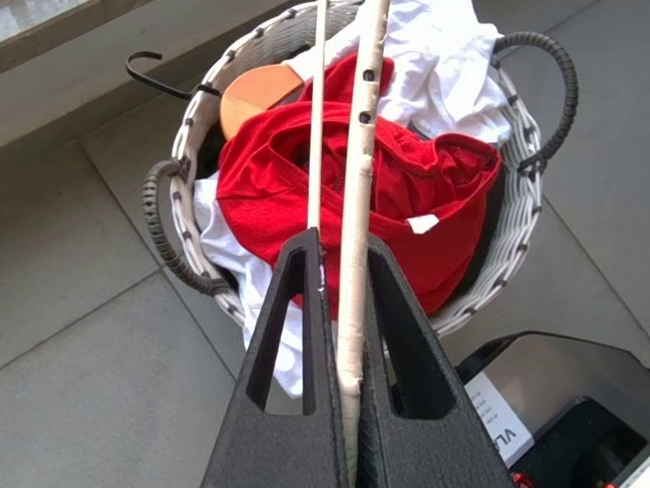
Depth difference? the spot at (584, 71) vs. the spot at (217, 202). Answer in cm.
57.8 cm
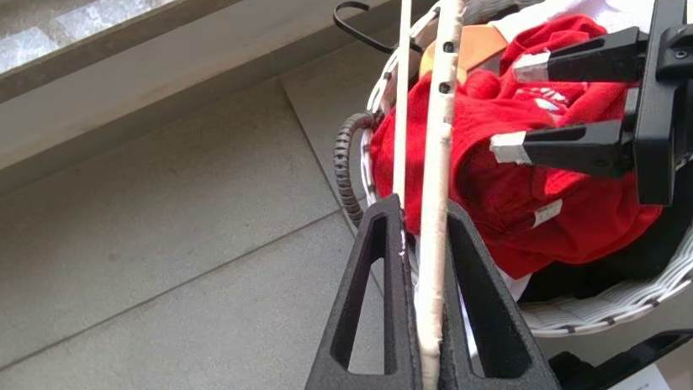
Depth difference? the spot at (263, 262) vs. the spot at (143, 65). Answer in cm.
11.8 cm
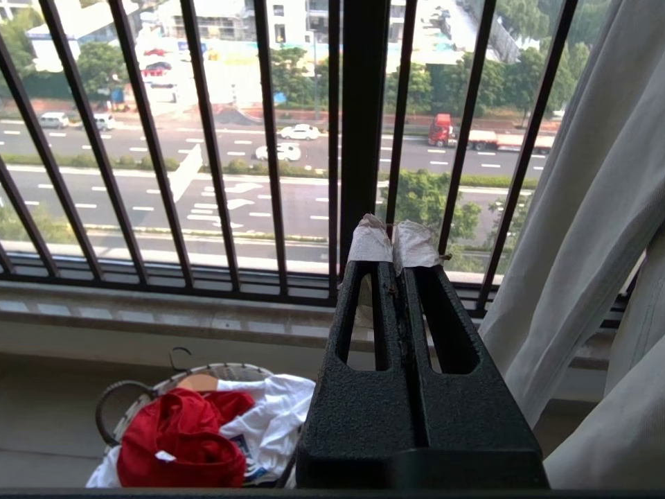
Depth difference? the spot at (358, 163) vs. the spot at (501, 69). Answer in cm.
17.0 cm
